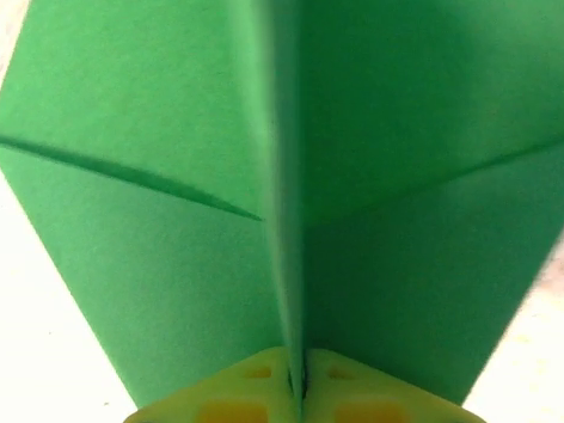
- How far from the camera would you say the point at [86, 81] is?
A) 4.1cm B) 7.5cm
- B
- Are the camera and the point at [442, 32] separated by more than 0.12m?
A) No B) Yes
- A
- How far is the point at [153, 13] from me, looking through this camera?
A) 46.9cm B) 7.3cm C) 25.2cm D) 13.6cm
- B
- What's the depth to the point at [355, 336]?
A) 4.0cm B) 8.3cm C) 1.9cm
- B
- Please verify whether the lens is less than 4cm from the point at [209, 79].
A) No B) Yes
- A
